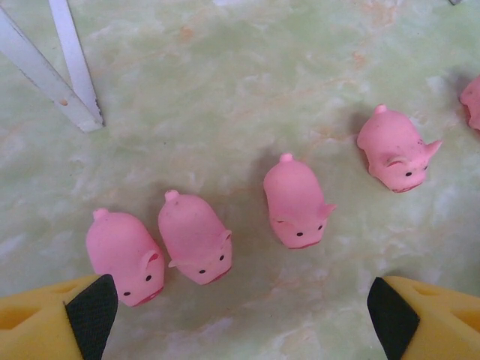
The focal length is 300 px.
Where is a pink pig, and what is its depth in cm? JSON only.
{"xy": [122, 249], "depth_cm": 13.7}
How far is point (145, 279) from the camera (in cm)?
13.7
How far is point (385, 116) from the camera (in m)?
0.17
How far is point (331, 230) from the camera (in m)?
0.17
